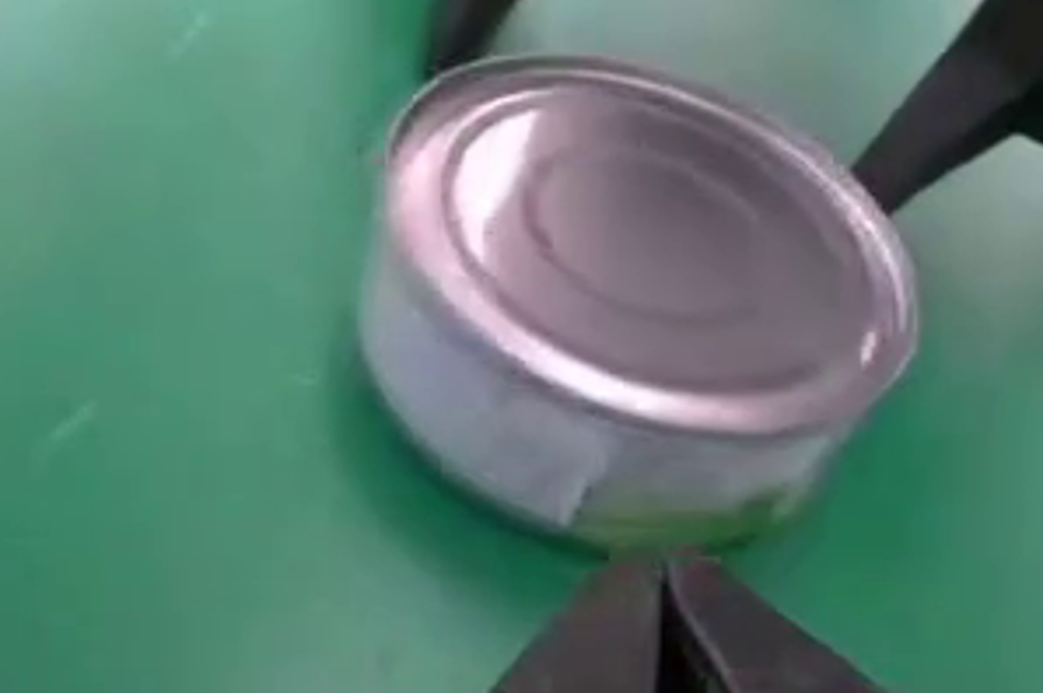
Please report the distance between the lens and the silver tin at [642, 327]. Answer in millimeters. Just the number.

157

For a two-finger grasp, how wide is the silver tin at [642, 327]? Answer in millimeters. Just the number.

73

